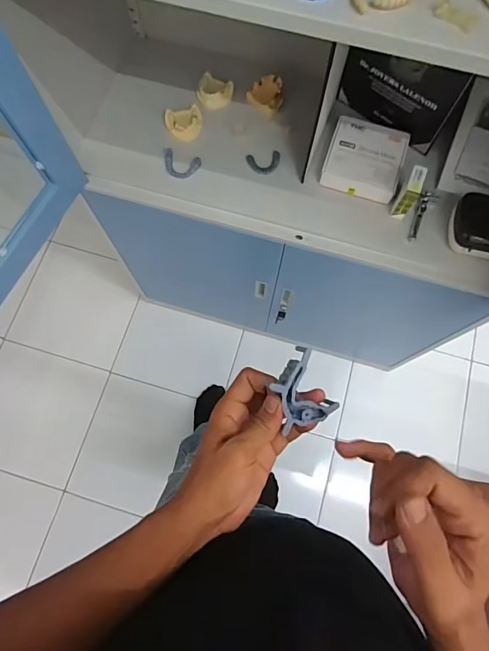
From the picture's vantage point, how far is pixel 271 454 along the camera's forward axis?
41.9cm

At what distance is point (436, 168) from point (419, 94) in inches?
5.49

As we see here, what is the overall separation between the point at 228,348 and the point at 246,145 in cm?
80.0

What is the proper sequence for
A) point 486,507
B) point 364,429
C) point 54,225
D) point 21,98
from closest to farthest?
point 486,507 < point 21,98 < point 54,225 < point 364,429

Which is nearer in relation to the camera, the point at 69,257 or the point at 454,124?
the point at 454,124

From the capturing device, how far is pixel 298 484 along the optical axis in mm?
1309

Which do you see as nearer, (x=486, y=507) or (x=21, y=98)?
(x=486, y=507)

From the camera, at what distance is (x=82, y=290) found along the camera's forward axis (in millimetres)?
1461

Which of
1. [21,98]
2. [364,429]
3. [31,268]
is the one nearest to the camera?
[21,98]

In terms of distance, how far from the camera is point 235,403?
1.323 ft

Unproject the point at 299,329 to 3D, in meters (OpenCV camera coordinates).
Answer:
(0.198, 0.015, 1.519)

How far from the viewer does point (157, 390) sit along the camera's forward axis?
1502 millimetres

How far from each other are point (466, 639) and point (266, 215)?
70.5 centimetres

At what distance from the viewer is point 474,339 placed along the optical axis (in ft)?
4.614

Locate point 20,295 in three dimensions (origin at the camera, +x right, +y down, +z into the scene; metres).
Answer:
(-0.763, -0.102, 1.440)

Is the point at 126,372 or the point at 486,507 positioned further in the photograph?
the point at 126,372

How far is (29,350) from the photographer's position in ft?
4.743

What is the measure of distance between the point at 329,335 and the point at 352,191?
2.470 ft

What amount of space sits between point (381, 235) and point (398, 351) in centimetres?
67.0

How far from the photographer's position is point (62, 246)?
56.86 inches

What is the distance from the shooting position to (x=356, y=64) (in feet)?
2.509

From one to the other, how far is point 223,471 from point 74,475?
1.183 metres

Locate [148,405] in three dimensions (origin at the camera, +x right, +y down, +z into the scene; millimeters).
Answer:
(-338, 280, 1491)
